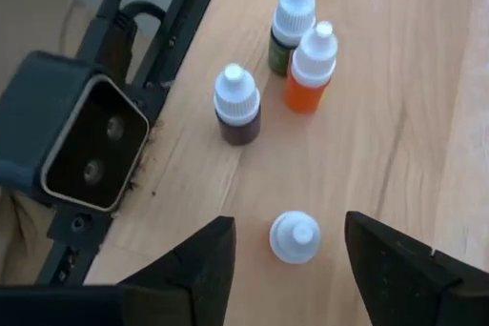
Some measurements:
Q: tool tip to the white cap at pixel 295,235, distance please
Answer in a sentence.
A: The white cap at pixel 295,235 lies roughly 16 millimetres from the fingertips.
